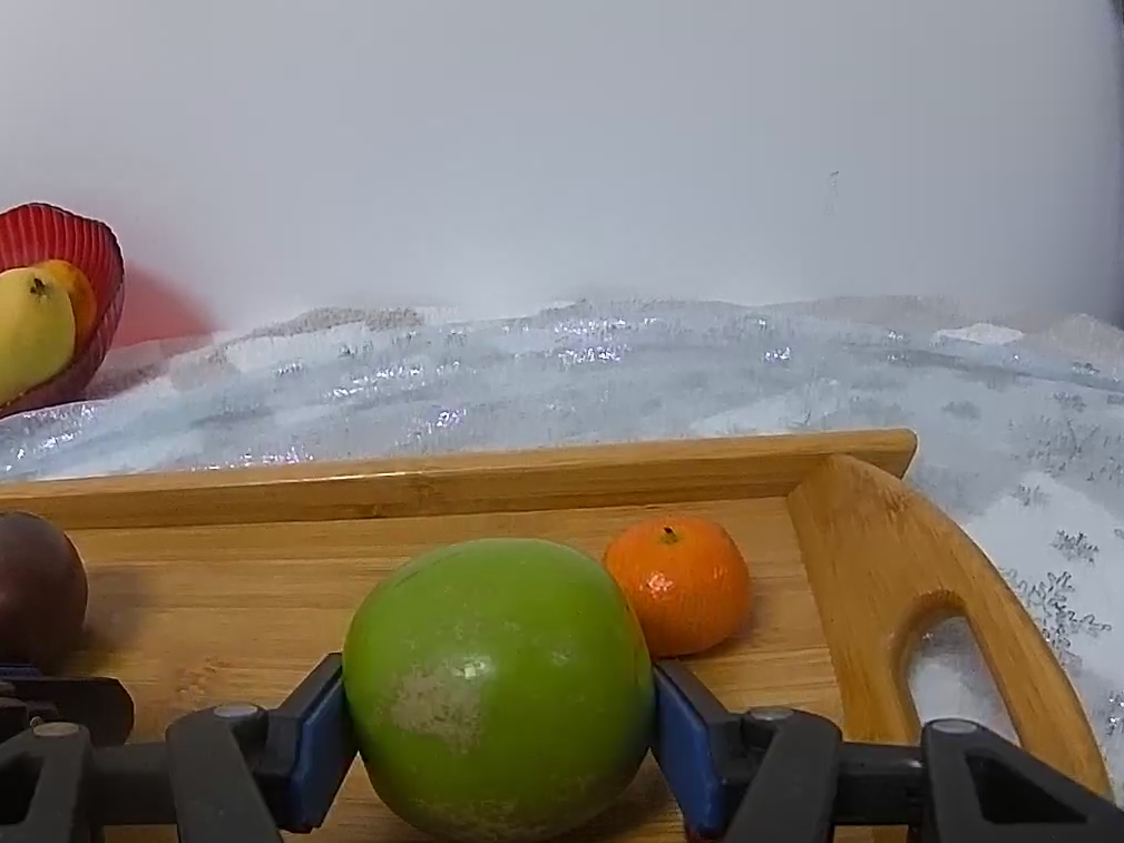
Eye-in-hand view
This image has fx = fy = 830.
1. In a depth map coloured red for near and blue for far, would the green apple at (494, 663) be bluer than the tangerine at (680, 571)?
No.
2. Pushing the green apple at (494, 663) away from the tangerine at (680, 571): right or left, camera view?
Left.
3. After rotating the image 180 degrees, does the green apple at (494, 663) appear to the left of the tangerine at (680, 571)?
No.
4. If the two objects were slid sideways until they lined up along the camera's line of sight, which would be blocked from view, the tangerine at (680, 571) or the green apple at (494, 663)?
The tangerine.
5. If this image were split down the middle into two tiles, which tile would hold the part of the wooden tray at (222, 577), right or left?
Left.
